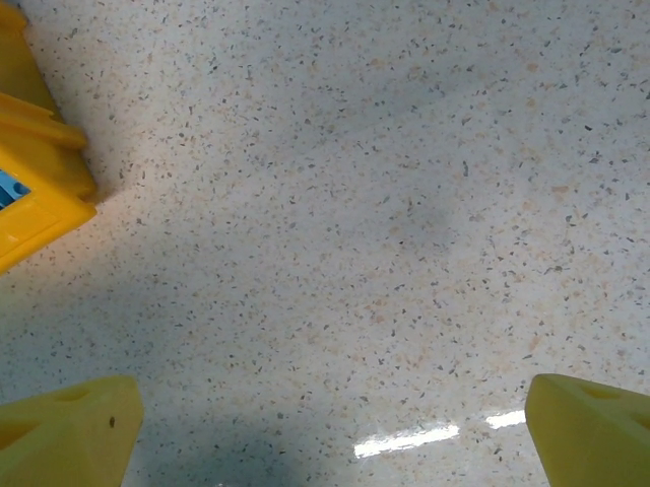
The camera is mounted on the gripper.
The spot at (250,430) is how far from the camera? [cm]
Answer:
23.2
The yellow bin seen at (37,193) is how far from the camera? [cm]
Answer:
20.2
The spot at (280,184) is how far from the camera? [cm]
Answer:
22.3
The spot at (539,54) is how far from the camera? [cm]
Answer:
19.1
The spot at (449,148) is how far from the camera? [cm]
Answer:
20.2
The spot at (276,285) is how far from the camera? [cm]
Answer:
22.5
